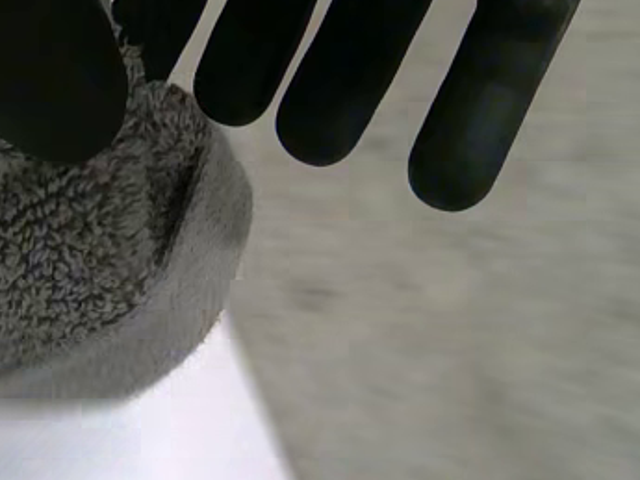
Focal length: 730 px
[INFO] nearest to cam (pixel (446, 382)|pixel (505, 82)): pixel (505, 82)
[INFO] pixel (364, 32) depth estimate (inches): 5
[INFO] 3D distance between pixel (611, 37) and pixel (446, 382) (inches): 10
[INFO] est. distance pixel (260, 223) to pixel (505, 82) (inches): 18
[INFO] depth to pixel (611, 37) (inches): 20
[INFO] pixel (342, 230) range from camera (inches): 22
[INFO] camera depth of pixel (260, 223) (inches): 23
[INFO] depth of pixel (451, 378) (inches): 21
